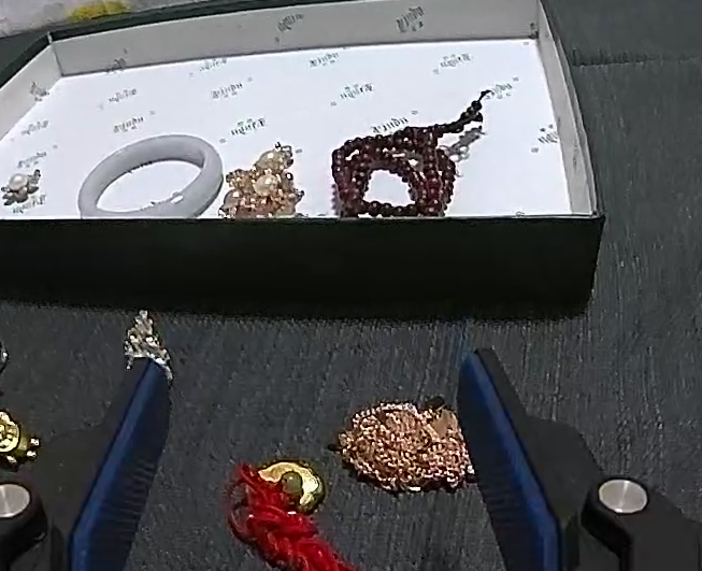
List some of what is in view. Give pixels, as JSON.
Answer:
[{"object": "red cord charm", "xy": [305, 543]}]

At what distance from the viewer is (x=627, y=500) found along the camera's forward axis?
78mm

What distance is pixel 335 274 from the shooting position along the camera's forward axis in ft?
0.723

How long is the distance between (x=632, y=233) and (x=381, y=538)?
14.4 centimetres

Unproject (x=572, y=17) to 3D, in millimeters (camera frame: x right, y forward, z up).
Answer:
(154, 405, 178)

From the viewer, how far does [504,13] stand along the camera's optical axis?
1.140 feet

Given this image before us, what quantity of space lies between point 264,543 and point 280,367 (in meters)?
0.064

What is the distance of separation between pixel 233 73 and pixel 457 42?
0.133 metres

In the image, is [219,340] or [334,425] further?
[219,340]

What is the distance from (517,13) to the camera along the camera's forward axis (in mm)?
345

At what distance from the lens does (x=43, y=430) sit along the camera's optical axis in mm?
203

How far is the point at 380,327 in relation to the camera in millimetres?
219

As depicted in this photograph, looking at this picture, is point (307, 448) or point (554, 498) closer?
point (554, 498)

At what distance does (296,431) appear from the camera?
0.635 ft

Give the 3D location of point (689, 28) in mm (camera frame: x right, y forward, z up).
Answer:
(226, 368, 161)

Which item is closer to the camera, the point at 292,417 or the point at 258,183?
the point at 292,417

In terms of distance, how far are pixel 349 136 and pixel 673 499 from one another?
0.700 ft

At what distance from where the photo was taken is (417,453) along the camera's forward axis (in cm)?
17.7
